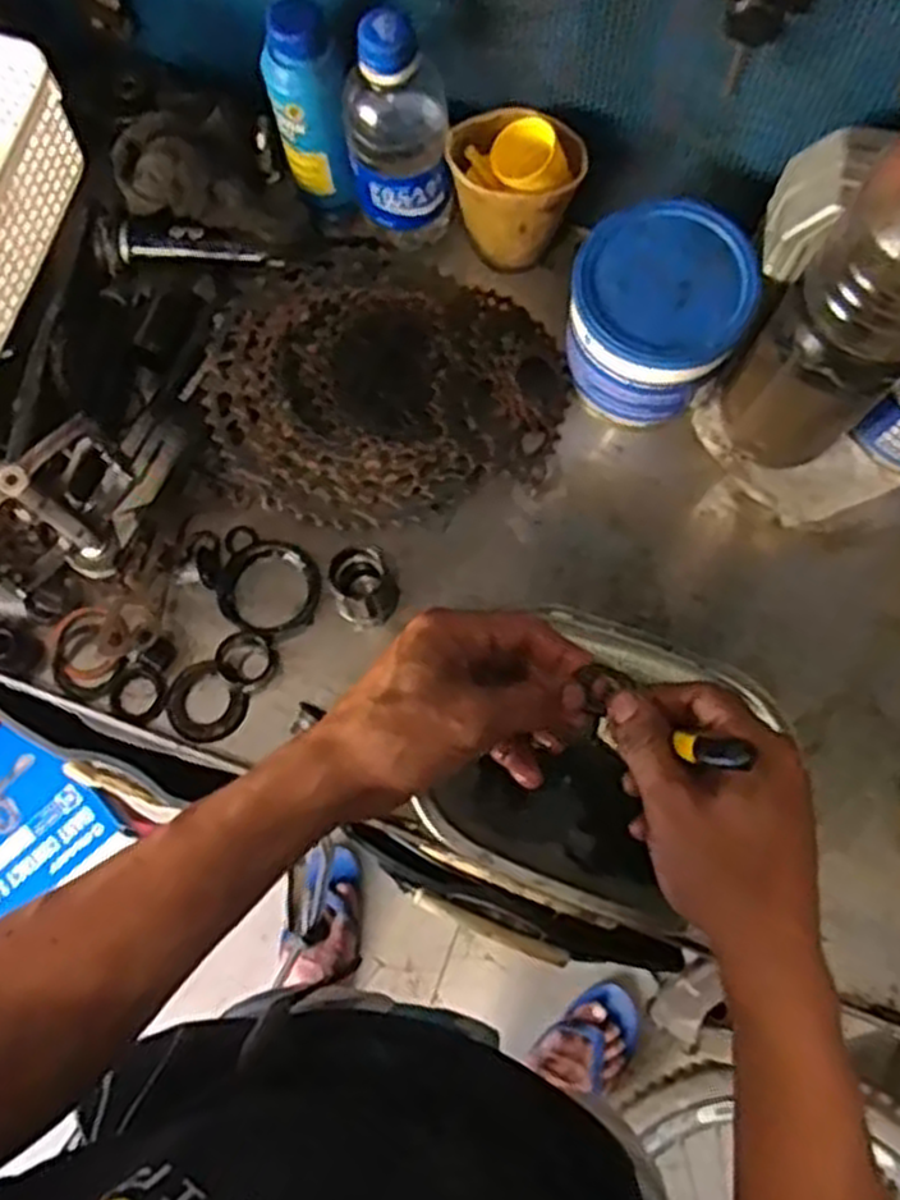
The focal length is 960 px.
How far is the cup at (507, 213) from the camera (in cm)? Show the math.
Endpoints: (517, 106), (517, 272)
Physical size ≈ 10.4 cm
Size in pixels = 272 − 106 = 166 px
Distance = focal length × physical size ÷ size in pixels = 960 × 10.4 ÷ 166 = 60.1 cm
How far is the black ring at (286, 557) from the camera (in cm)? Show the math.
Endpoints: (215, 590), (321, 590)
Physical size ≈ 6.5 cm
Size in pixels = 321 − 215 = 106 px
Distance = focal length × physical size ÷ size in pixels = 960 × 6.5 ÷ 106 = 58.9 cm
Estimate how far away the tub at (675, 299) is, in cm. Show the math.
Endpoints: (657, 201), (657, 425)
Physical size ≈ 13.6 cm
Size in pixels = 425 − 201 = 224 px
Distance = focal length × physical size ÷ size in pixels = 960 × 13.6 ÷ 224 = 58.3 cm
